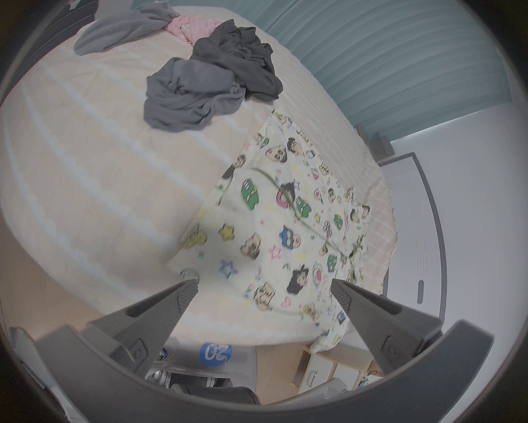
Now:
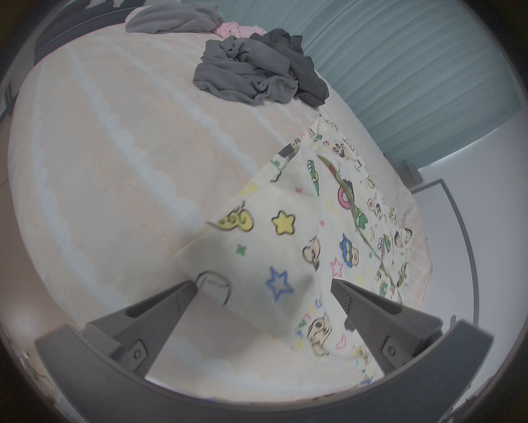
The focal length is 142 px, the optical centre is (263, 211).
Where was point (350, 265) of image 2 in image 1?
[290, 248]
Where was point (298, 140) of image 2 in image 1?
[241, 156]
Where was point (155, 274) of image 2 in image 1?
[158, 277]
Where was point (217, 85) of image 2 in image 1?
[165, 121]
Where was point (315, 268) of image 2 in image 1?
[254, 256]
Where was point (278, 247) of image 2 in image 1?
[222, 249]
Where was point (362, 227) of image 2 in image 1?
[305, 216]
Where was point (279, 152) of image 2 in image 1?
[222, 176]
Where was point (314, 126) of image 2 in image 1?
[263, 130]
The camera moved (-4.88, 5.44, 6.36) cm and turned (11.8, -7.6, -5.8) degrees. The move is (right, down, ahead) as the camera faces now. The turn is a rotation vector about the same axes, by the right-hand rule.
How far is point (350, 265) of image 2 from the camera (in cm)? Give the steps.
In image 1: (290, 248)
Lens distortion: too large to triangulate
Depth by eye: about 16.5 cm
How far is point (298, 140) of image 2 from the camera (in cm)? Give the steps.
In image 1: (241, 156)
Lens distortion: too large to triangulate
Depth by eye: about 18.4 cm
